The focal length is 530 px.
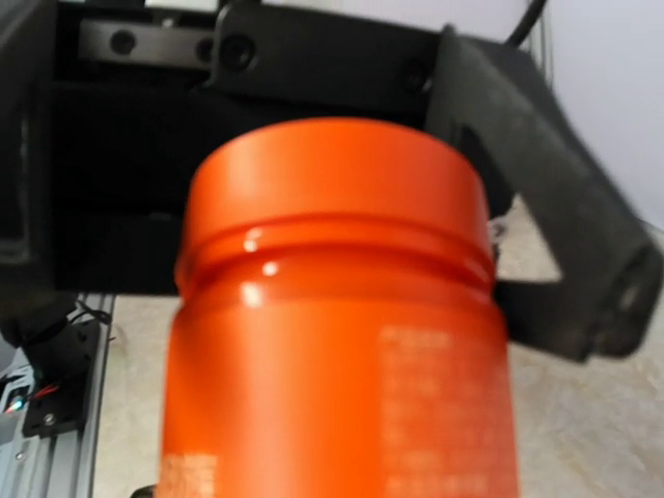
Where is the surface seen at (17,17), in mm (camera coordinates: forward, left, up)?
(69, 47, 35)

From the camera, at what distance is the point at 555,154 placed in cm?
7.3

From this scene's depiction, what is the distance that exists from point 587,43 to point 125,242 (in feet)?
2.606

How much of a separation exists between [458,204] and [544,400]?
41.8cm

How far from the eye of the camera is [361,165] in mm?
65

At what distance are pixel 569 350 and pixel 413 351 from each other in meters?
0.028

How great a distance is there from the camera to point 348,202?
62 mm

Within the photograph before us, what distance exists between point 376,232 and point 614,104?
78.2 centimetres

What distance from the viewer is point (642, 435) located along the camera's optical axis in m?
0.370

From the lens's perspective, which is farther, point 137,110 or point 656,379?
point 656,379

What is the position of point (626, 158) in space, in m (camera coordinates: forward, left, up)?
(0.704, -0.436, 0.133)

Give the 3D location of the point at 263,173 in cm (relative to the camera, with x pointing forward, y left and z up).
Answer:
(6.7, 0.8, 1.0)

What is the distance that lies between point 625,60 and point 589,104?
108mm

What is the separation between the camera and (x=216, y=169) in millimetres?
73

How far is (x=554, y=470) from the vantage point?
1.192 feet

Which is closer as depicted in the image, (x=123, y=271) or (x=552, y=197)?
(x=552, y=197)

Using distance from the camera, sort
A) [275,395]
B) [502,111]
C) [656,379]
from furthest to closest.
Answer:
1. [656,379]
2. [502,111]
3. [275,395]

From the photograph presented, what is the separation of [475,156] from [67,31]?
92 millimetres

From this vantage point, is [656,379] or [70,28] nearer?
[70,28]

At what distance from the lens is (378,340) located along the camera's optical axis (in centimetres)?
5.5

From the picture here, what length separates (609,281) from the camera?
6.1 cm

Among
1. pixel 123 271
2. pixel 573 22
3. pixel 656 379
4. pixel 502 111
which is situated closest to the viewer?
pixel 502 111

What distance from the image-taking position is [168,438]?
63 mm
